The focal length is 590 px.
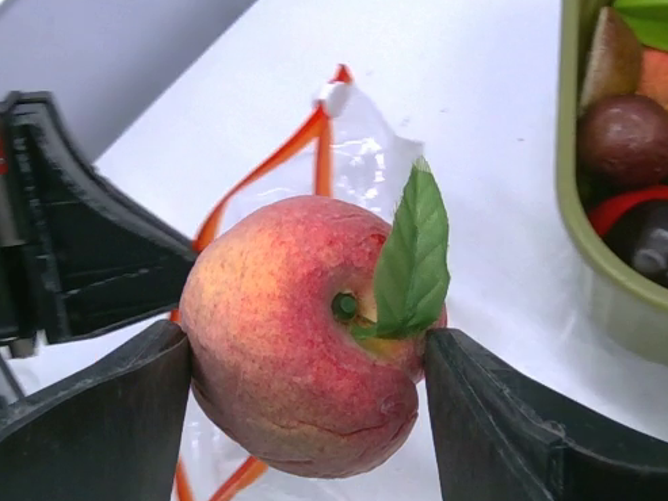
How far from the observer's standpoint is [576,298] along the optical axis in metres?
0.428

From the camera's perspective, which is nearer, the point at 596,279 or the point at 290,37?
the point at 596,279

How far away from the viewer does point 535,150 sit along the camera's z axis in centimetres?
48.7

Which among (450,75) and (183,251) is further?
(450,75)

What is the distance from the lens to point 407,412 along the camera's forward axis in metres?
0.133

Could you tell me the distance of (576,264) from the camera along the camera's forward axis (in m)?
0.438

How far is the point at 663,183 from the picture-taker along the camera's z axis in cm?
35.4

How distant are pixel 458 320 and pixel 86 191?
0.301 metres

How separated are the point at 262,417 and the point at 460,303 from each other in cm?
34.6

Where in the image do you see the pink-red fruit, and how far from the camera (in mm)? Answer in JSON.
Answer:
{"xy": [297, 335], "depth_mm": 125}

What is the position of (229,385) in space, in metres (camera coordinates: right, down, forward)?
(-0.023, 0.030, 0.127)

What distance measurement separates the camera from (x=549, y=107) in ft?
1.639

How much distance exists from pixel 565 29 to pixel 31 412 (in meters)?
0.329

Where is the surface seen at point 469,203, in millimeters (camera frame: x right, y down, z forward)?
(111, -38, 485)

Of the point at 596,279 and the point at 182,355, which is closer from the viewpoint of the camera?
the point at 182,355

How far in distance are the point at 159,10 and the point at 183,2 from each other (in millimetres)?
31

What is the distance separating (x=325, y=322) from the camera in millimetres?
128

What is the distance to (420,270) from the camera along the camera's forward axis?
0.129 m
